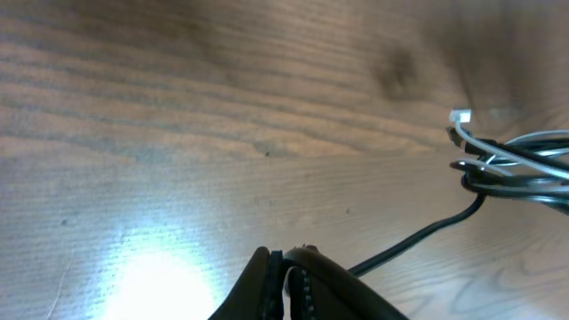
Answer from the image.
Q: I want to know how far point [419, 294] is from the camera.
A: 338 millimetres
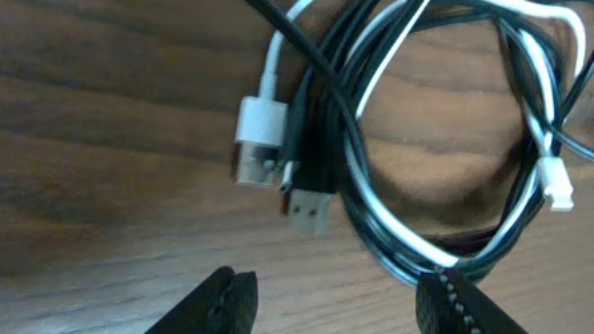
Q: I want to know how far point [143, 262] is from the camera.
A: 125 millimetres
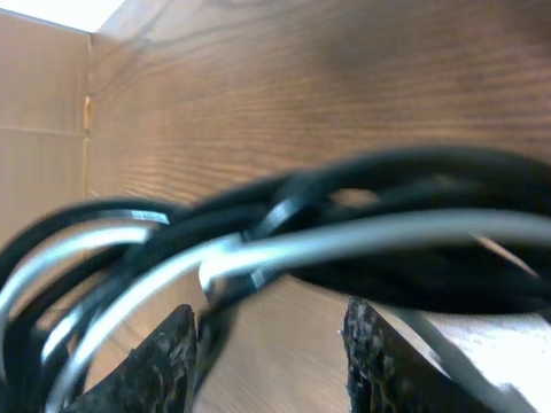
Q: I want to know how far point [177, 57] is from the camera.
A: 455 millimetres
